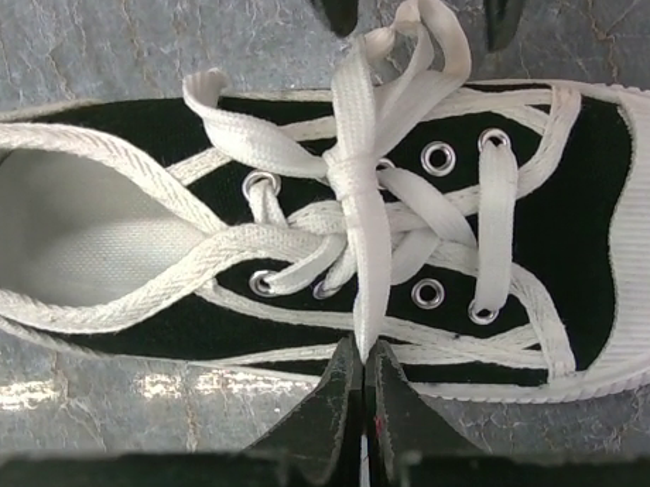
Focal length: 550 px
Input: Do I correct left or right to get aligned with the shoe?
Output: right
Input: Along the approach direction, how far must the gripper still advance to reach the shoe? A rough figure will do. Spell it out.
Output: twenty-two millimetres
